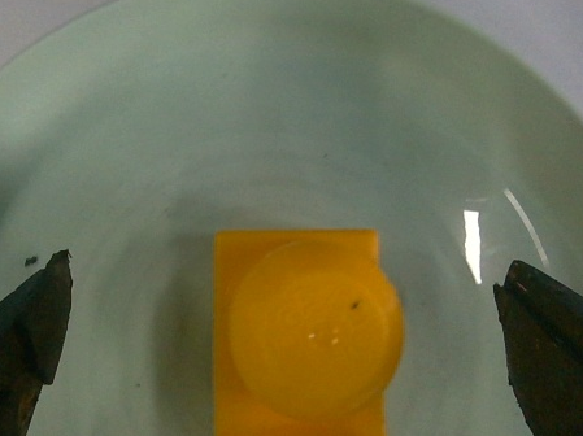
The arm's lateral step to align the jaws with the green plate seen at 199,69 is 17 mm left.
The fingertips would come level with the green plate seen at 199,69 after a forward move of 54 mm.
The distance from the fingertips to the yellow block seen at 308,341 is 23 mm.
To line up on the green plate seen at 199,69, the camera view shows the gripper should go up.
